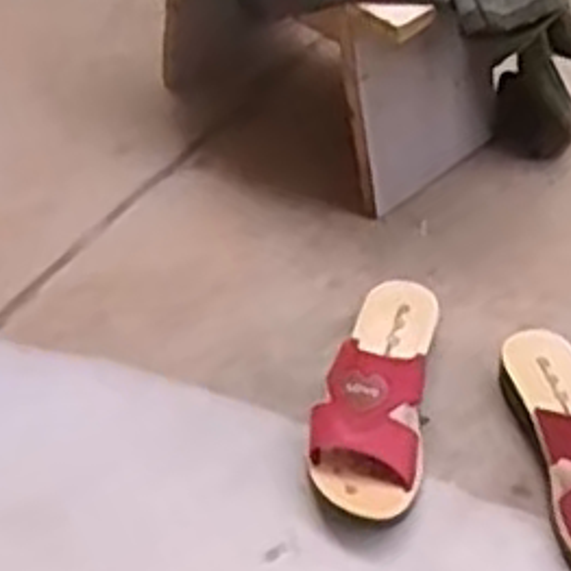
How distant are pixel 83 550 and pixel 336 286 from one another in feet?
1.06

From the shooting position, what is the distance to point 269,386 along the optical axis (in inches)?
39.97

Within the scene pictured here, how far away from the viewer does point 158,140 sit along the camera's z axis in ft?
3.95

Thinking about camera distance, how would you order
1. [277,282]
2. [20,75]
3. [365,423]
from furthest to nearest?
[20,75] → [277,282] → [365,423]

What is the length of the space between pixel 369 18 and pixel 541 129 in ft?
0.89

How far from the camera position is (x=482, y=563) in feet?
2.94

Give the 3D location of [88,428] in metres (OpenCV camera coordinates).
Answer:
(-0.154, 0.111, 0.965)

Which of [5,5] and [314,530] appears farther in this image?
[5,5]

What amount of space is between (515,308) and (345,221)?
175 mm

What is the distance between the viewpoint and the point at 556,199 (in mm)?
1152

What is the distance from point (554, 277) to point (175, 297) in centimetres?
33.5

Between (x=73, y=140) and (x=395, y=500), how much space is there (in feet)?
1.69

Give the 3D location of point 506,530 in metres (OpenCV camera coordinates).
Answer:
(0.164, 0.182, 0.910)

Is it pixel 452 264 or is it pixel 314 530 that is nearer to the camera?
pixel 314 530

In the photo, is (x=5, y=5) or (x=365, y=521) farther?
(x=5, y=5)

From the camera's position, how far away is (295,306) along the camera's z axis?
1064mm

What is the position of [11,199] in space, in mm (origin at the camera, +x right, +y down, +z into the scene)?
(-258, -81, 1166)

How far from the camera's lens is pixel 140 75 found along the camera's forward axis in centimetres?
127.0

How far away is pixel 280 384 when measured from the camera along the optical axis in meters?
1.01

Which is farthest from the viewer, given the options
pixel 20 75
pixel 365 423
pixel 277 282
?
pixel 20 75

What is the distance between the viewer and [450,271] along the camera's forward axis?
1083 millimetres

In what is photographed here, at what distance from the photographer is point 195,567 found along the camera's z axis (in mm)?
898

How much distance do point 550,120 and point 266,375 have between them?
37.6cm
